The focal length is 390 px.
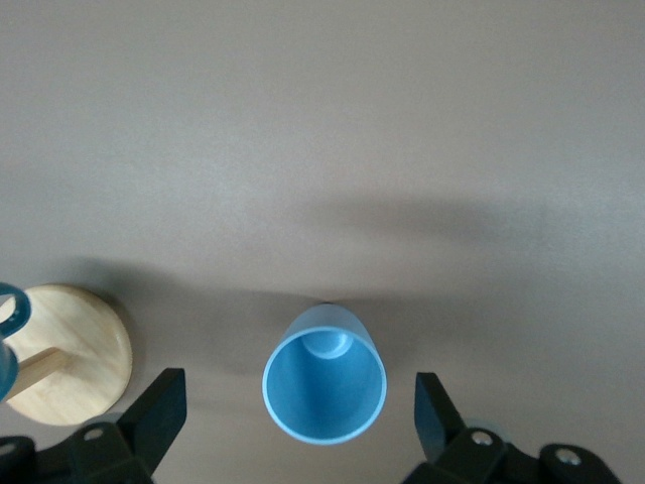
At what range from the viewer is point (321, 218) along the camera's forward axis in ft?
1.11

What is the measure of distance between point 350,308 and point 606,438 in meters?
0.26

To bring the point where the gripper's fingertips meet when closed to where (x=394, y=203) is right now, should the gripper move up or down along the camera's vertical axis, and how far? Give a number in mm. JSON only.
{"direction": "up", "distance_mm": 99}

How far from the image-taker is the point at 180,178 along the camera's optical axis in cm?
33.7

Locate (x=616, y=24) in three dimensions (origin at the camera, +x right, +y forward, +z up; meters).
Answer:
(0.233, 0.312, 0.178)

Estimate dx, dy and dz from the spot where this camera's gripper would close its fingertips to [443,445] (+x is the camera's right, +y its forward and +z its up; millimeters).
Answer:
(45, -50, 4)

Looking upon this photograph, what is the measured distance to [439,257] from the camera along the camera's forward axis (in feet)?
1.11

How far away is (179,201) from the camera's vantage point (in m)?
0.34

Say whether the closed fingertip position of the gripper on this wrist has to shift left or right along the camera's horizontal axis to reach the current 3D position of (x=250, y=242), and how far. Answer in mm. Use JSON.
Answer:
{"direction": "left", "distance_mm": 55}

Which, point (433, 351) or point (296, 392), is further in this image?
point (433, 351)

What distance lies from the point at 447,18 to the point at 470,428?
1.042 feet

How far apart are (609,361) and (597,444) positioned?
0.259 feet

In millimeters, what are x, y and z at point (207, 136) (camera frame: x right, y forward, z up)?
(-101, 332, 93)

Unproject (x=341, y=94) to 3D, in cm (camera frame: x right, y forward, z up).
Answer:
(1.3, 32.4, 12.6)

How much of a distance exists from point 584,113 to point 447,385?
0.26 meters

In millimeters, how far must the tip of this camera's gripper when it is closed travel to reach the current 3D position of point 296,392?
140

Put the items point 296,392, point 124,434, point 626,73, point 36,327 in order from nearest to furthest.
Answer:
point 124,434 → point 296,392 → point 626,73 → point 36,327

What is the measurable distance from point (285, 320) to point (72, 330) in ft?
0.62

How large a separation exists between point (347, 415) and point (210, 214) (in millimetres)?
199

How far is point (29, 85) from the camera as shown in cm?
33.1

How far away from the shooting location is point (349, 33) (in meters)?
0.32

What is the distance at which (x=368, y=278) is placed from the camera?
343 millimetres

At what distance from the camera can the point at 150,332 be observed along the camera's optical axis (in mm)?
355

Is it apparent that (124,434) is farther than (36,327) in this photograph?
No

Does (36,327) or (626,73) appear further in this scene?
(36,327)

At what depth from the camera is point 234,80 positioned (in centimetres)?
32.6

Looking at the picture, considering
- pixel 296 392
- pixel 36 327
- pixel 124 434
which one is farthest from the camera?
pixel 36 327
